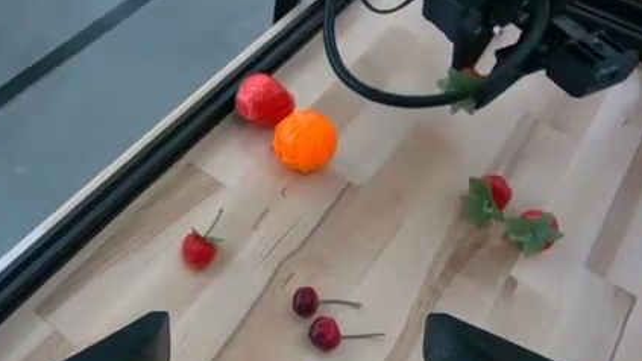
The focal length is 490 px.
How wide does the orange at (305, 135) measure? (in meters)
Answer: The width of the orange at (305, 135) is 0.051 m.
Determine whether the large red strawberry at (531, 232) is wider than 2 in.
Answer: No.
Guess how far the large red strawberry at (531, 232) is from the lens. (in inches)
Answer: The large red strawberry at (531, 232) sits 14.6 in from the camera.
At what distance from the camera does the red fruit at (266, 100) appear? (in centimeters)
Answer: From where the picture was taken, the red fruit at (266, 100) is about 41.5 cm away.
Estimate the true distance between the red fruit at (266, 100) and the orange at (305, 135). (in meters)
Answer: The distance separating the red fruit at (266, 100) and the orange at (305, 135) is roughly 0.049 m.
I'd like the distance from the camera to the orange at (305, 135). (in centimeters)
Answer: The distance between the lens and the orange at (305, 135) is 39.7 cm.
